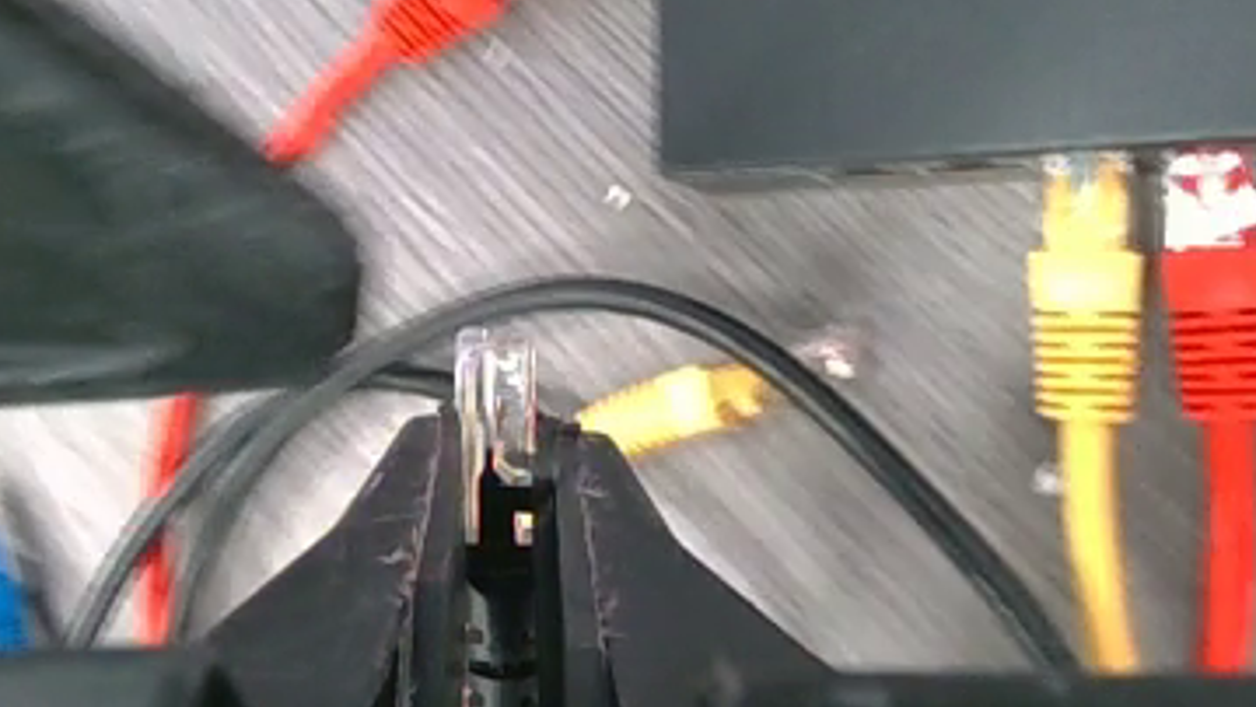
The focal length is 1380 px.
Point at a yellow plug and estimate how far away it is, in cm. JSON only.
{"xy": [1086, 274], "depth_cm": 17.4}
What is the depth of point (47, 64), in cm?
8.2
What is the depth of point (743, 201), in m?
0.214
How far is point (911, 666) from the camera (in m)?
0.204
